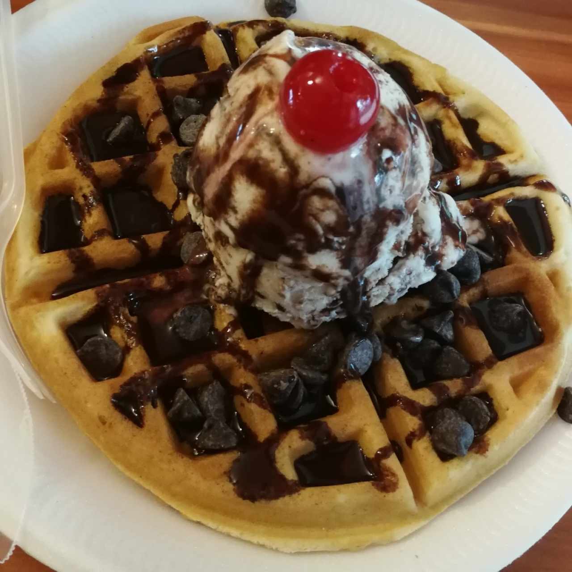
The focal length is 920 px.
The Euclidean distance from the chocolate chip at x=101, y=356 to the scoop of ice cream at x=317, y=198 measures 7 centimetres.
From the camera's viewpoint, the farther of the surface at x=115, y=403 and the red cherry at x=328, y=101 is the surface at x=115, y=403.
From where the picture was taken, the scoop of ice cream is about 20 centimetres away.
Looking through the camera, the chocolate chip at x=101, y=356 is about 23 centimetres away.
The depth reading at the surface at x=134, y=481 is 22 centimetres.
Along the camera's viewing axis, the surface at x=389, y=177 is 20 centimetres out.
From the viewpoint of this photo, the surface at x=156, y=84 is 26 centimetres away.
